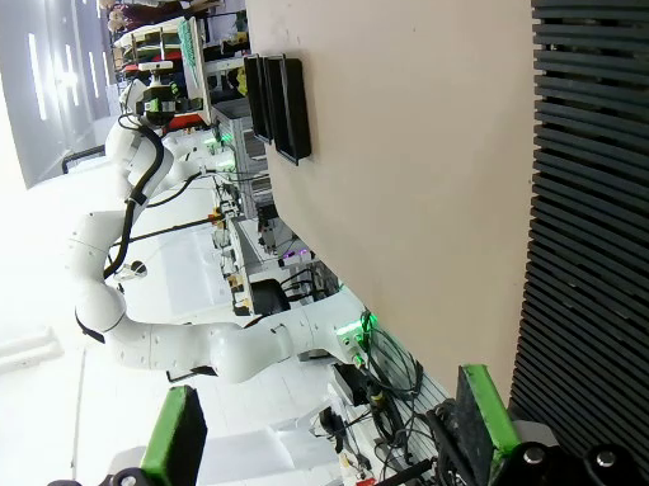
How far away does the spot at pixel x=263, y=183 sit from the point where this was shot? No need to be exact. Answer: 279 centimetres
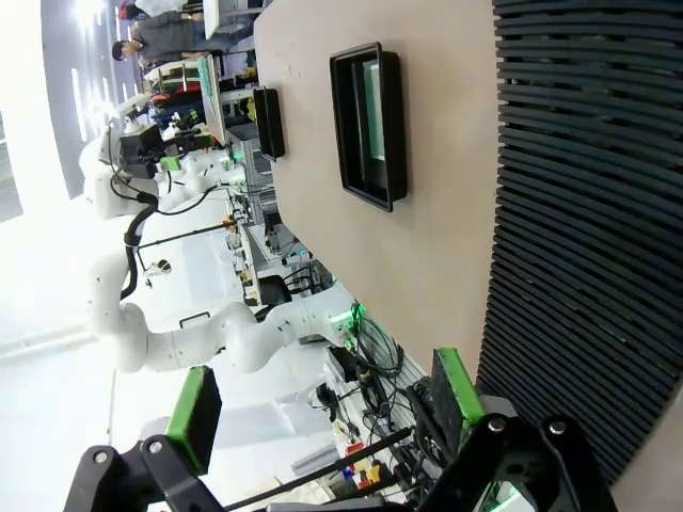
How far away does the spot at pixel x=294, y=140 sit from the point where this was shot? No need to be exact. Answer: 81 centimetres
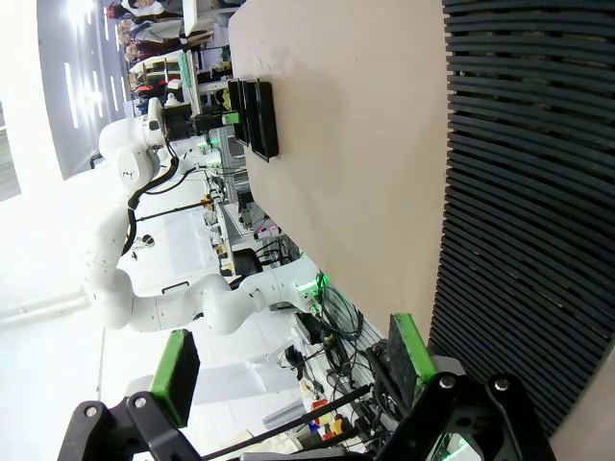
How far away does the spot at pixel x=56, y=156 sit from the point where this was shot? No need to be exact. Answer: 317 centimetres
